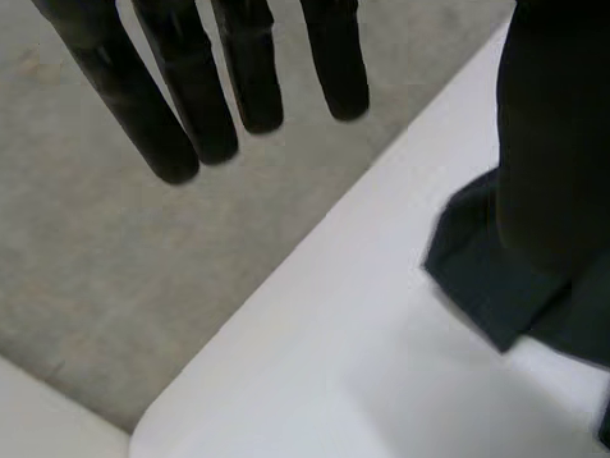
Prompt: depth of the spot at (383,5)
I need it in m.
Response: Looks like 0.714 m.

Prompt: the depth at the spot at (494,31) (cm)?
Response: Roughly 76.6 cm from the viewpoint.

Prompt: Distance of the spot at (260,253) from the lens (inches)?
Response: 29.4 in or so.

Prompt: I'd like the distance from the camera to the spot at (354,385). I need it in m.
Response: The spot at (354,385) sits about 0.425 m away.

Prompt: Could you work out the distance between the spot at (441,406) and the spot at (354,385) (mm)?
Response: About 98 mm apart.

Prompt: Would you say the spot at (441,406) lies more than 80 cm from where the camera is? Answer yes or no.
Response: no

